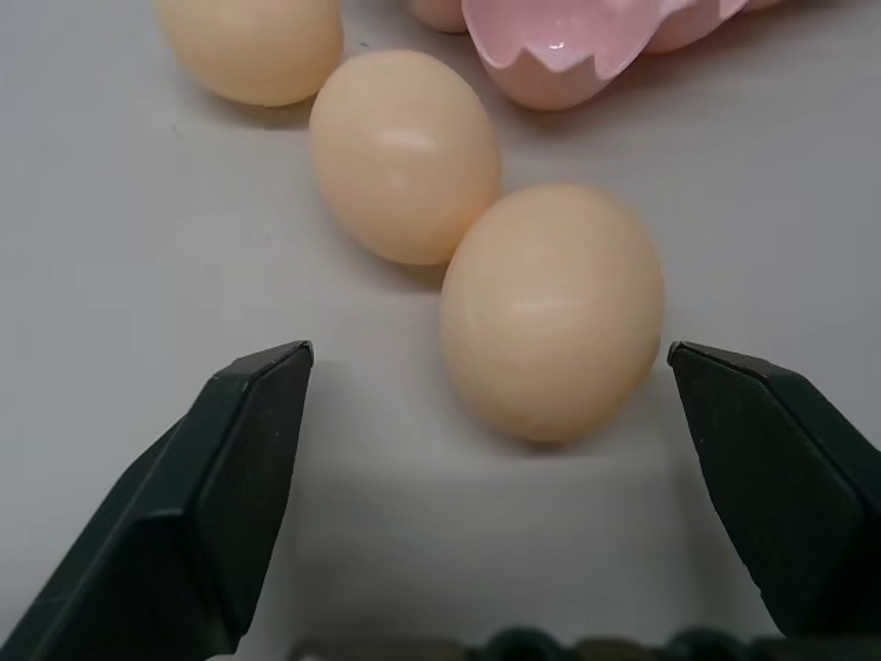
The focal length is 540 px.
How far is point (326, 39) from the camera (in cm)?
13.1
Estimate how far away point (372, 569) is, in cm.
8.9
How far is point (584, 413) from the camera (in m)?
0.09
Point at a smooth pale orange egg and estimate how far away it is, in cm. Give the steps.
Location: (258, 51)
Edges: (175, 53), (340, 53)
Size in the image = 340 - 175 = 165 px
Actual size ~ 4.1 cm
Distance from the camera = focal length * actual size / size in the image = 540 * 4.1 / 165 = 13.4 cm
